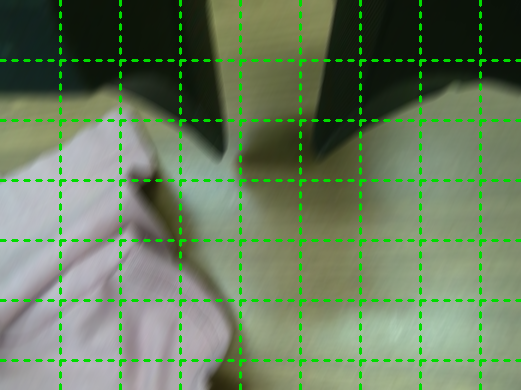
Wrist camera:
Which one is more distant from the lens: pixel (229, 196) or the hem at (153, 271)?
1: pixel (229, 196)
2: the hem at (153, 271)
1
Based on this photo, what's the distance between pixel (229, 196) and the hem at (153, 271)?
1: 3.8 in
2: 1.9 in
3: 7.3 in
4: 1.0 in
2
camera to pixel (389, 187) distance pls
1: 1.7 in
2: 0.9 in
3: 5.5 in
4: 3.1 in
3
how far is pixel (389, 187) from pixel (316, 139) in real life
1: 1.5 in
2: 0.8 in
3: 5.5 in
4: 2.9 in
1
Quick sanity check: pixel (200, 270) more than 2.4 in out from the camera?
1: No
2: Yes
2
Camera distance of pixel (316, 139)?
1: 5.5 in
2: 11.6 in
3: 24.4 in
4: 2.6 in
1
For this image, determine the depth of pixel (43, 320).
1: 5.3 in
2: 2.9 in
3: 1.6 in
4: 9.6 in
1
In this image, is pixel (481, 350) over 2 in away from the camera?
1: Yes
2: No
1
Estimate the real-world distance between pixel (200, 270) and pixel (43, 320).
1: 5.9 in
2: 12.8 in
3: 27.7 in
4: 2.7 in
4
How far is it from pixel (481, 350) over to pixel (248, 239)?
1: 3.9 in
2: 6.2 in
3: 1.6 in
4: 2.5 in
1
